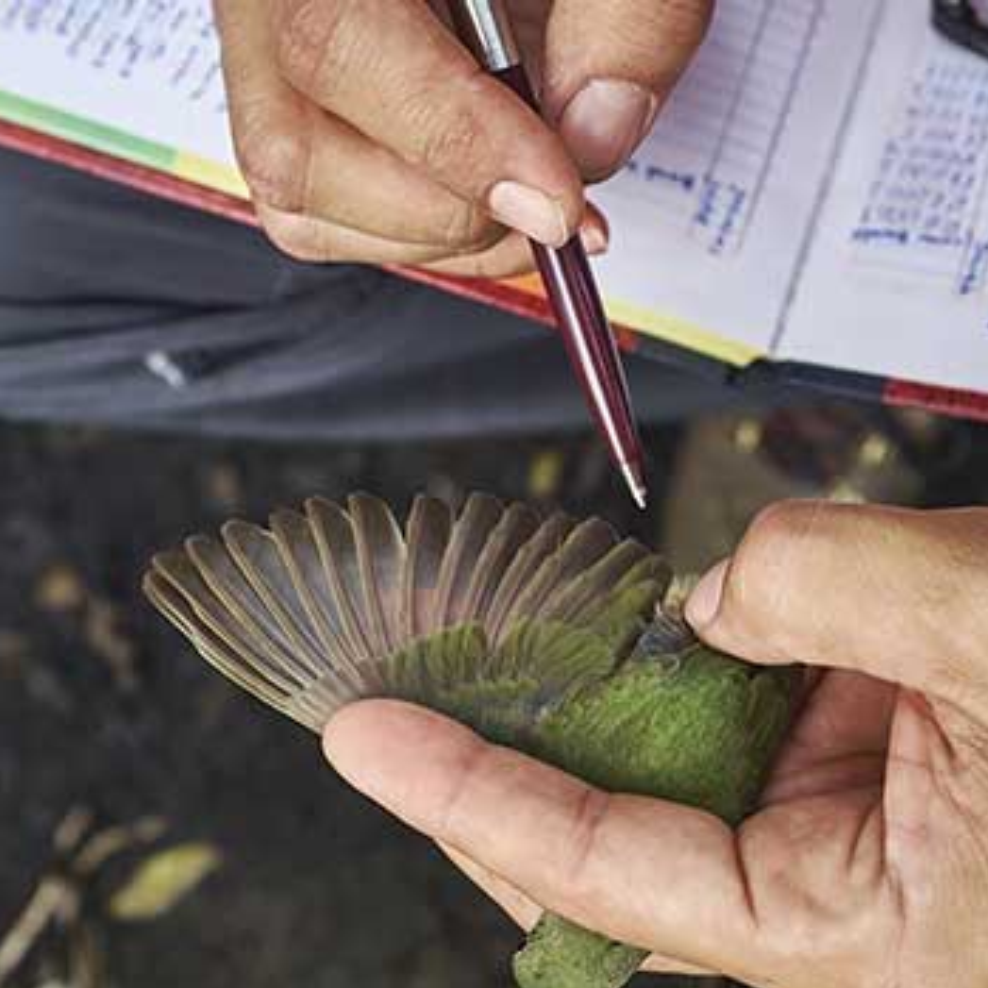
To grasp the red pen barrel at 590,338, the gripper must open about 0.3 inches.
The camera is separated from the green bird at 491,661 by 20.4 inches.
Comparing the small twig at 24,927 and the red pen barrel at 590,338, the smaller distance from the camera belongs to the red pen barrel.
